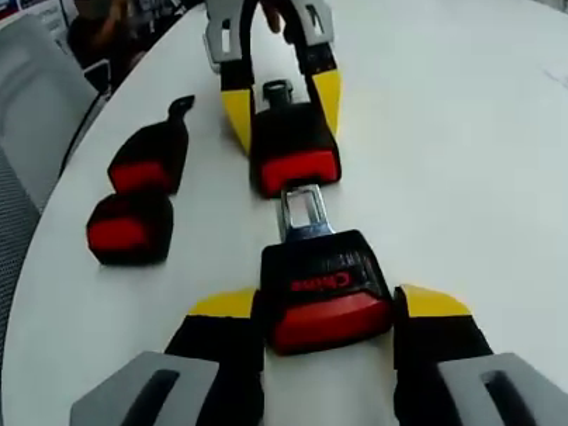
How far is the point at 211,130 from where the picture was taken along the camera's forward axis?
0.248 meters

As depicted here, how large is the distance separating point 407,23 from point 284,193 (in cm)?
41.7

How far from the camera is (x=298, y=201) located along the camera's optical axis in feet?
0.532

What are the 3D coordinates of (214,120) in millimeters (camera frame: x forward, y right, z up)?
(259, -65, 83)

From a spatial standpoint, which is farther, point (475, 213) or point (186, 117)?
point (186, 117)

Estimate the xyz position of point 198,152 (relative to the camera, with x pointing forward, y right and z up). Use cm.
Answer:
(22.8, -6.9, 4.6)

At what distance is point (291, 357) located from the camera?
0.117 metres

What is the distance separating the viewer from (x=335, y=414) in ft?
0.318

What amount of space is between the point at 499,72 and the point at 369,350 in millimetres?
327

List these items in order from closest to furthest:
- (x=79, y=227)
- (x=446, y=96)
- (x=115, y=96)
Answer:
(x=79, y=227), (x=446, y=96), (x=115, y=96)

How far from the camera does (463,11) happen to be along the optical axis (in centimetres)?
41.8

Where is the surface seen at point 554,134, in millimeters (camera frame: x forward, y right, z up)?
(166, 225, 56)

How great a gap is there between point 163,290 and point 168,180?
0.238ft

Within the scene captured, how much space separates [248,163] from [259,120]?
0.103 ft

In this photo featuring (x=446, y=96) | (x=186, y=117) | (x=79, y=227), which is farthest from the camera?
(x=186, y=117)

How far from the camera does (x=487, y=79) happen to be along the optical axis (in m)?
0.239

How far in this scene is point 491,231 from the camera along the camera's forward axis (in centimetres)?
13.3

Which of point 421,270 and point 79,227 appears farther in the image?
point 79,227

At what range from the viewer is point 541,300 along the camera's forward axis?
0.099 metres

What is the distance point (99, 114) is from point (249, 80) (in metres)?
0.277

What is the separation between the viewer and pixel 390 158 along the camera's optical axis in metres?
0.186

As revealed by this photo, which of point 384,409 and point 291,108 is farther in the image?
point 291,108

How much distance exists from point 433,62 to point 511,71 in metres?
0.102
